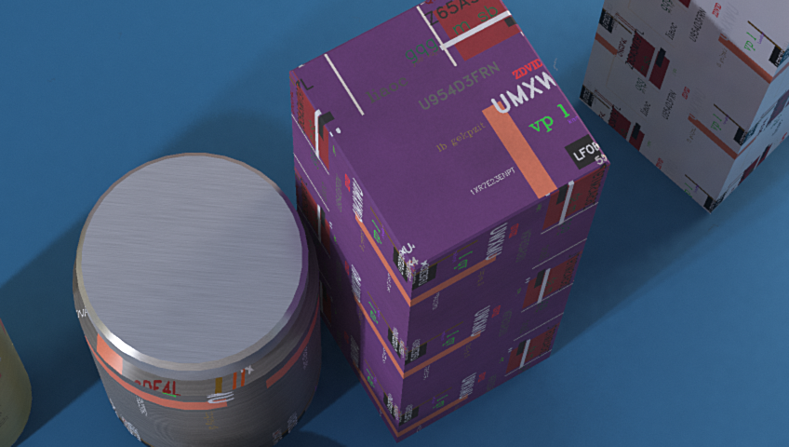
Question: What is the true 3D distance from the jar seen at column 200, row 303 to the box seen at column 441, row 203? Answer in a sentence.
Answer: The distance is about 11.0 centimeters.

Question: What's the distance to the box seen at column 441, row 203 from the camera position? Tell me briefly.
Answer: 62.0 centimeters.

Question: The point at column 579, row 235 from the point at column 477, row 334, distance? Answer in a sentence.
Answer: I get 6.2 centimeters.

